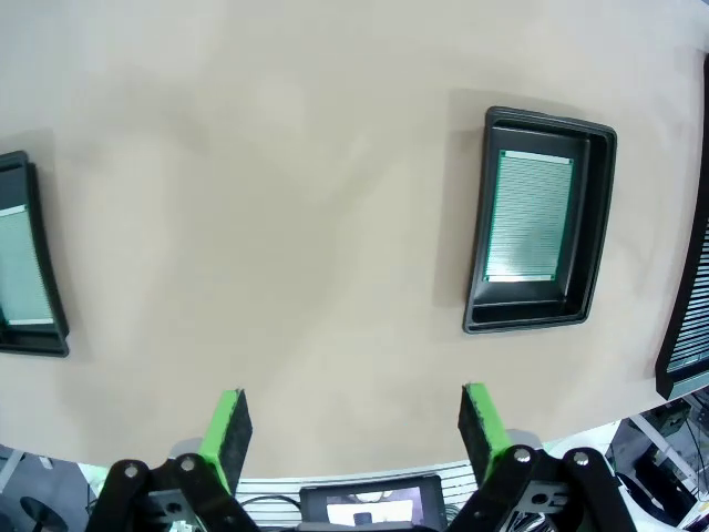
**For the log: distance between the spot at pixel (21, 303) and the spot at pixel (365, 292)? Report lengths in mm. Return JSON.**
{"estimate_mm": 347}

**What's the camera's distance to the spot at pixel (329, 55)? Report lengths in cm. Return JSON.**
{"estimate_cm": 27.4}

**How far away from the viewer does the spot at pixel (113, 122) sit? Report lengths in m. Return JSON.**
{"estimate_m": 0.266}

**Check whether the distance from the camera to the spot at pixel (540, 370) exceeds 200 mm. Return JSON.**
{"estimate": true}

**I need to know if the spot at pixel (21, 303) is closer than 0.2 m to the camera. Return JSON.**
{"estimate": false}

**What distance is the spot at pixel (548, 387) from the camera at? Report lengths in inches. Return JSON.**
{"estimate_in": 16.5}

